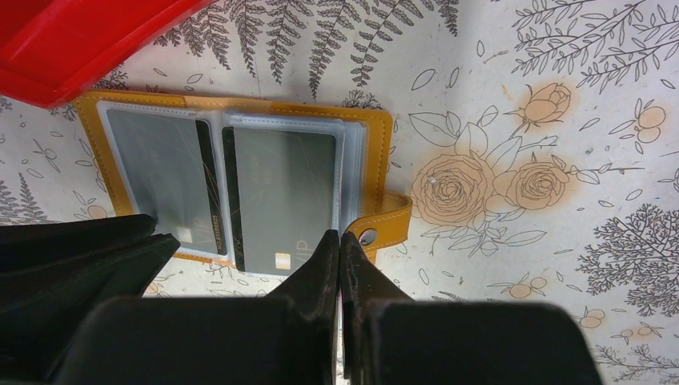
camera range to the spot at (489, 28)	142 mm
the spot at (360, 180) distance from viewpoint	174 mm
the spot at (522, 289) farther than the spot at (346, 143) by	35 mm
the spot at (196, 135)/the spot at (160, 22) closer to camera	The spot at (160, 22)
lens-to-spot at (439, 114) distance	161 mm
point-to-point distance the spot at (196, 135)–the spot at (439, 114)	117 mm
